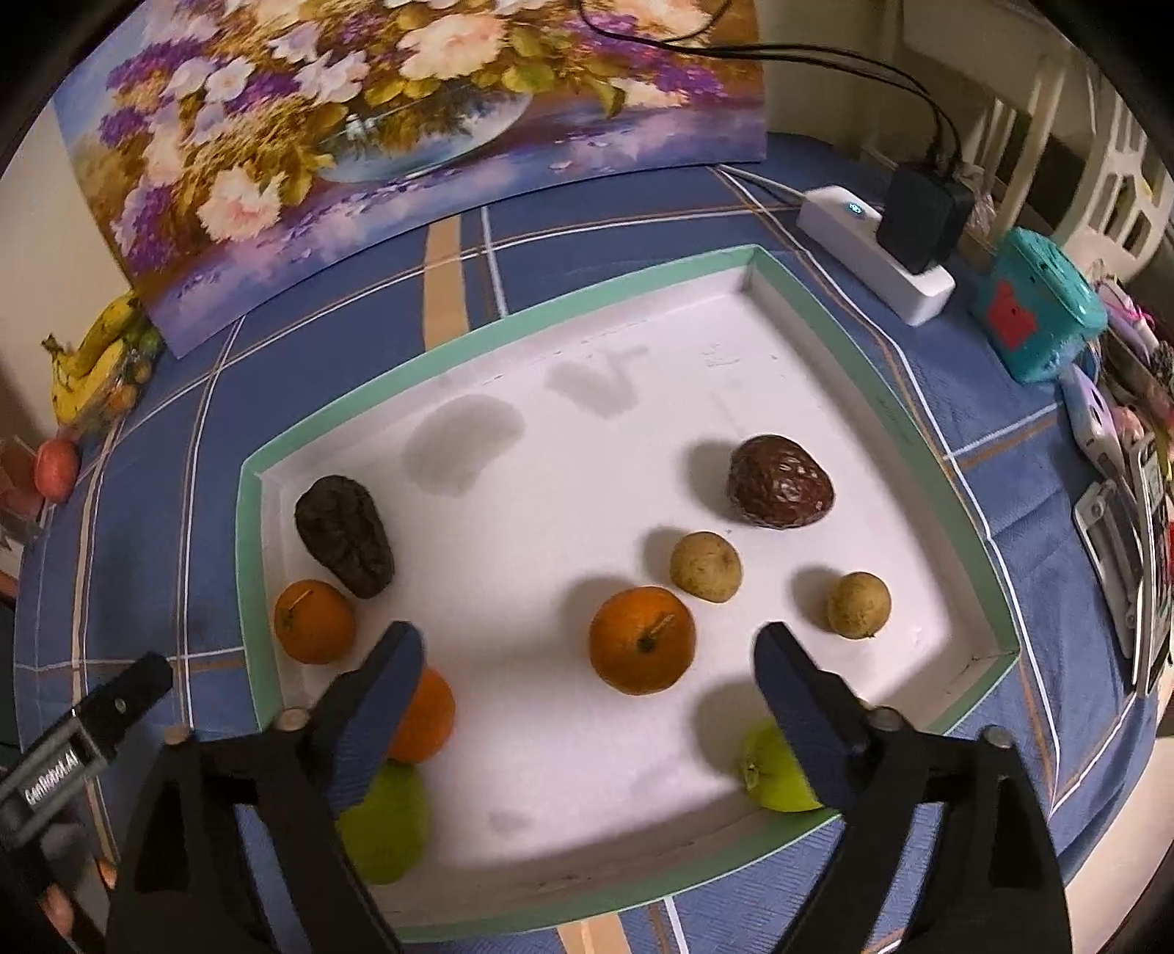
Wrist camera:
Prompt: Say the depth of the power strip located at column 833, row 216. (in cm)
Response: 22.0 cm

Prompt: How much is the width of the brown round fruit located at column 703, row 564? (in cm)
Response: 2.6 cm

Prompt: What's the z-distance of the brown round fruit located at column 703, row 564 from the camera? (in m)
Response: 0.148 m

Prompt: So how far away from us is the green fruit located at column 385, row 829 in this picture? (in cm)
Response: 11.2 cm

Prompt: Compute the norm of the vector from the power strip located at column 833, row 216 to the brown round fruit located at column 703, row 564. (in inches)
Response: 10.1 in

